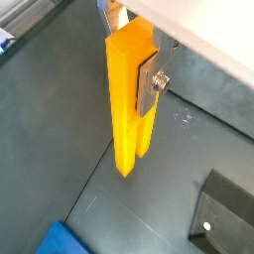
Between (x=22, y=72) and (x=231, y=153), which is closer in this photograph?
(x=22, y=72)

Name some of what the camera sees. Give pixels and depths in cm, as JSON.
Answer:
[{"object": "bar", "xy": [129, 99], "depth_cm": 14.2}]

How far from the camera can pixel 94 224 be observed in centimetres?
29.8

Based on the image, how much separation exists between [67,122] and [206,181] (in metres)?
0.30

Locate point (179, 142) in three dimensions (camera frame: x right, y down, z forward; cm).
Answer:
(12.9, 2.5, 36.5)

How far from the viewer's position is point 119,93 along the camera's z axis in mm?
141

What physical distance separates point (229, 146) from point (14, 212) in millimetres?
441

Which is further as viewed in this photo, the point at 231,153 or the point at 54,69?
the point at 231,153

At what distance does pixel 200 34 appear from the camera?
68mm

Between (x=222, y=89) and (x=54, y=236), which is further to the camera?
(x=222, y=89)

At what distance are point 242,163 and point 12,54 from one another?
0.47 m

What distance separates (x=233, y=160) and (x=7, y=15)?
2.749 feet

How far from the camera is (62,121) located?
287 millimetres

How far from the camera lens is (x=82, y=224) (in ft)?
0.98

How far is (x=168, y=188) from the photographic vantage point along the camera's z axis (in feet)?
1.06

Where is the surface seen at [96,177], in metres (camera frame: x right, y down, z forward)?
(-0.059, 0.079, 0.334)

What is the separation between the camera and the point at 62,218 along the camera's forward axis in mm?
289

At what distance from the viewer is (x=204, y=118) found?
1.275ft
